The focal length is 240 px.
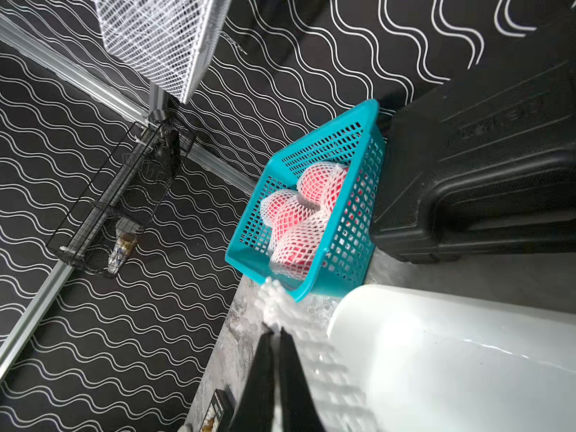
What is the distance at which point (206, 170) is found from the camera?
0.746m

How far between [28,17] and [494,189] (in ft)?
2.851

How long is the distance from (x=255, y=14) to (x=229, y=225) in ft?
1.750

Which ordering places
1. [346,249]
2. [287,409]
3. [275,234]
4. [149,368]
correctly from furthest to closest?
[149,368] → [275,234] → [346,249] → [287,409]

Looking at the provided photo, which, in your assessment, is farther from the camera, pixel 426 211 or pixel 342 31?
pixel 342 31

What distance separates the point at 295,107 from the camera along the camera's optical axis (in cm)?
46.3

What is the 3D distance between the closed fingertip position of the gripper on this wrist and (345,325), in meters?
0.180

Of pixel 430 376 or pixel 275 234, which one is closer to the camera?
pixel 430 376

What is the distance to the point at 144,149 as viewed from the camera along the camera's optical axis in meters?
0.623

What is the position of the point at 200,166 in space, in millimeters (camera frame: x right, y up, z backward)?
(-272, 144, -737)

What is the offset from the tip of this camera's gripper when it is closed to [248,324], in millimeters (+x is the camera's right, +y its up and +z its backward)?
(-88, -174, -441)

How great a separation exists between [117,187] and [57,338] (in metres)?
0.336

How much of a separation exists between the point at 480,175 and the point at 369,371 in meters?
0.206

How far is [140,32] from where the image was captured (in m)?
0.256

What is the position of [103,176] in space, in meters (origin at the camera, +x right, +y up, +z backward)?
(-0.469, 0.094, -0.598)

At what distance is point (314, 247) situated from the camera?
35.8 cm

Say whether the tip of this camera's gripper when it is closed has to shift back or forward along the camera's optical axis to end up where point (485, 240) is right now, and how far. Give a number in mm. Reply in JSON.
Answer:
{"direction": "forward", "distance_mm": 97}

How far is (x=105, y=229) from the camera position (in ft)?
1.942

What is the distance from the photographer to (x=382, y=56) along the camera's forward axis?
0.323m

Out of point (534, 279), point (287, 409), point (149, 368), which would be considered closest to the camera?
point (287, 409)

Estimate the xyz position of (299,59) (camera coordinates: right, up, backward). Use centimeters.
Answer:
(1.7, 22.8, -37.5)

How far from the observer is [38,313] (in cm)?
49.5

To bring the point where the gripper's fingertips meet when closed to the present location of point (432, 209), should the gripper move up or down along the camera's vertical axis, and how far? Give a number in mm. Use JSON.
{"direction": "up", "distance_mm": 55}

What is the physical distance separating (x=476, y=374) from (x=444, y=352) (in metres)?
0.025

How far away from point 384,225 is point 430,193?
0.165 ft

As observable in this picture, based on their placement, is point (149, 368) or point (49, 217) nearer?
point (49, 217)

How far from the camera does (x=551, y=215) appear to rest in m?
0.191
